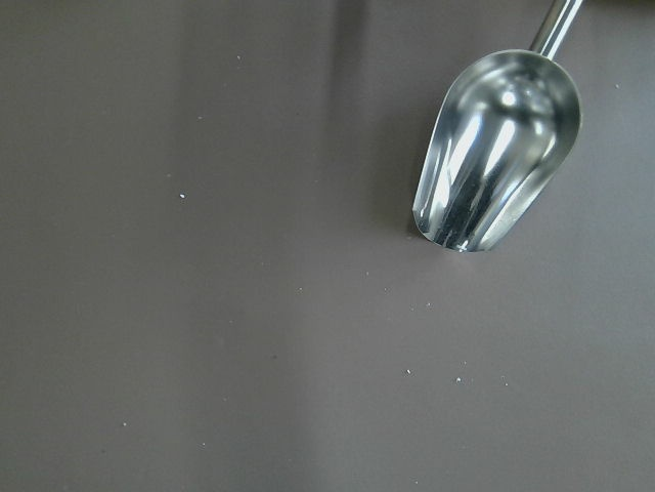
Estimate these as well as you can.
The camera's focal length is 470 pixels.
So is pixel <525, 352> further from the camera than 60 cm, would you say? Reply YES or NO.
NO.

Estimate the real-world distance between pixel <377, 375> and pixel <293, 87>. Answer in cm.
Around 23.7 cm.

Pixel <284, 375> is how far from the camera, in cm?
Around 37.4 cm.

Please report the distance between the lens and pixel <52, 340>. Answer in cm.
Around 37.7 cm.

